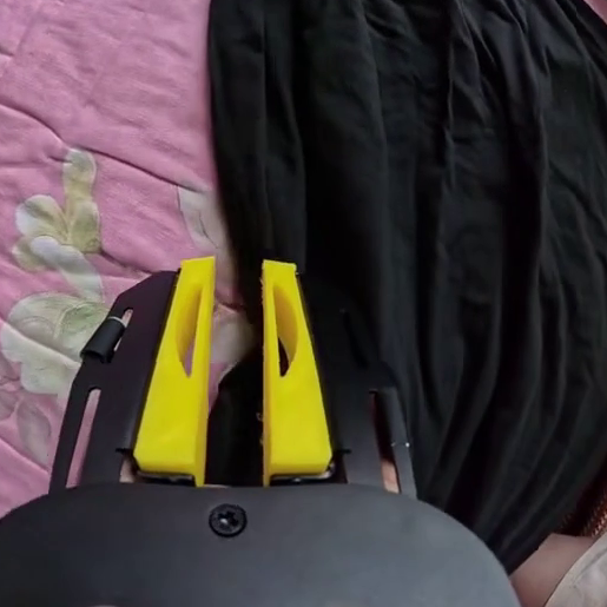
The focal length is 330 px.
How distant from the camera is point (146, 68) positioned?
6.96 inches

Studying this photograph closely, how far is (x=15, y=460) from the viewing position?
19.3 cm

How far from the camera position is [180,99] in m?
0.187

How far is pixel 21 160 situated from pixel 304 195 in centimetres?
20.7

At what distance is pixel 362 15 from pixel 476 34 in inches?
4.98

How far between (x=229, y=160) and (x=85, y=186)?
10.1cm

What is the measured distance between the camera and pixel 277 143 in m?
0.202

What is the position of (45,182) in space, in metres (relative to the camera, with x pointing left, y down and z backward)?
(0.177, -0.081, -0.172)

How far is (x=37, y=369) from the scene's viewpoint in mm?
188

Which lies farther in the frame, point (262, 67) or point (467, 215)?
point (467, 215)

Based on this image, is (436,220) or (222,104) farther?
(436,220)

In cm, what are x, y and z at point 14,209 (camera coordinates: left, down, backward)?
(20.2, -6.2, -16.8)

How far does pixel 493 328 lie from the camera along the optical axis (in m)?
0.256

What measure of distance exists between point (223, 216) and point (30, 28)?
231 millimetres

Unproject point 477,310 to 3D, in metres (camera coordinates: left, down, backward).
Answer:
(-0.139, 0.008, -0.248)

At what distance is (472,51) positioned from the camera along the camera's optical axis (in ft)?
0.705

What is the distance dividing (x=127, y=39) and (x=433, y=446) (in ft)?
1.307

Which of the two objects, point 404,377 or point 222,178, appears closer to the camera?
point 222,178

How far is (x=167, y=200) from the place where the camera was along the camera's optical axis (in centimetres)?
19.7

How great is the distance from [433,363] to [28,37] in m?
0.408

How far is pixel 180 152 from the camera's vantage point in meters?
0.194
